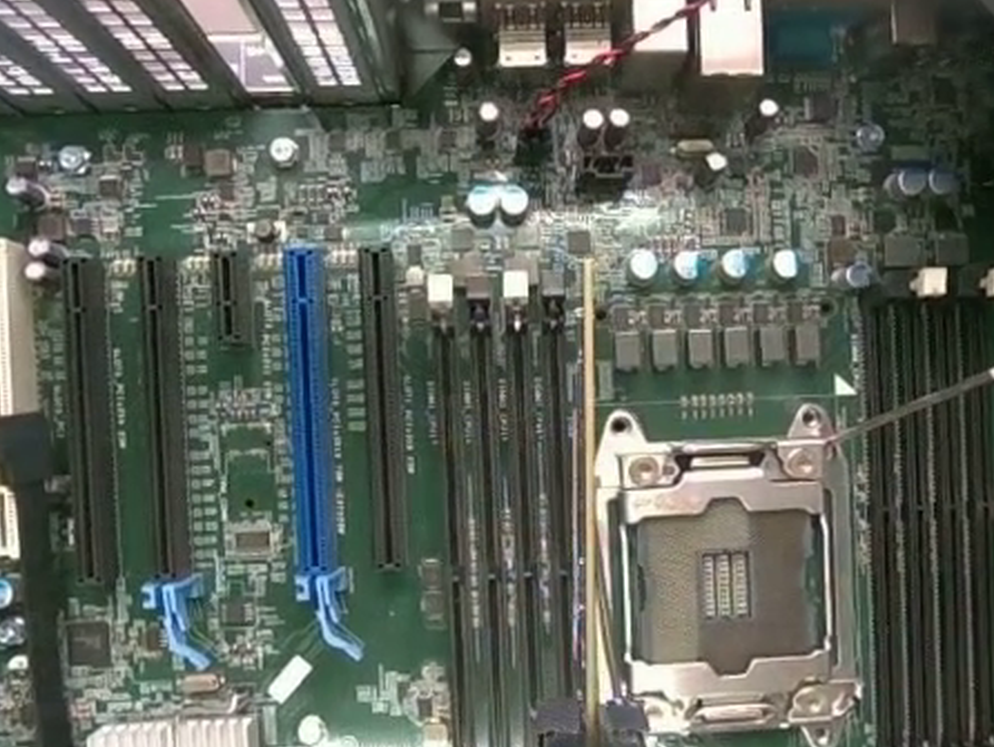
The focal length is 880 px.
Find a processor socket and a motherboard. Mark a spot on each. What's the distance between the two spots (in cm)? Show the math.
Processor socket: pixel (725, 549), depth ≈ 25.4 cm
Motherboard: pixel (453, 427), depth ≈ 25.0 cm
Gap across the image ≈ 8.6 cm
Depth gap = 25.4 - 25.0 = 0.4 cm
Distance = √(gap across the image² + depth gap²) = √(8.6² + 0.4²) = 8.6 cm
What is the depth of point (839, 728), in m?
0.259
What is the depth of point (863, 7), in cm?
24.3
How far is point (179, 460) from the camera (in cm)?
24.7
